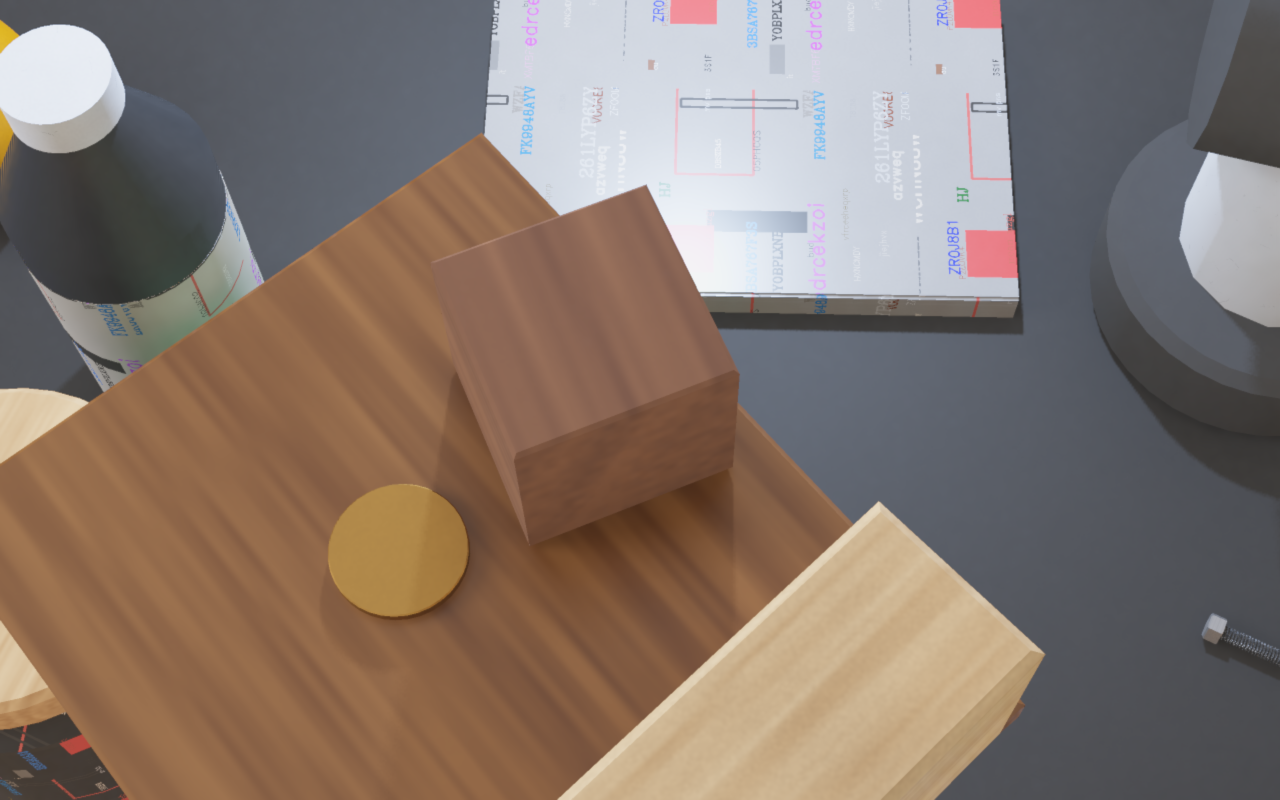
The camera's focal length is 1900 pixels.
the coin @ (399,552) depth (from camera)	27.2 cm
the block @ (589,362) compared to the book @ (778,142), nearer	the block
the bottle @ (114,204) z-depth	49.6 cm
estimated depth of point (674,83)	65.4 cm
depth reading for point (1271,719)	56.7 cm
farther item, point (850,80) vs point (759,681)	point (850,80)
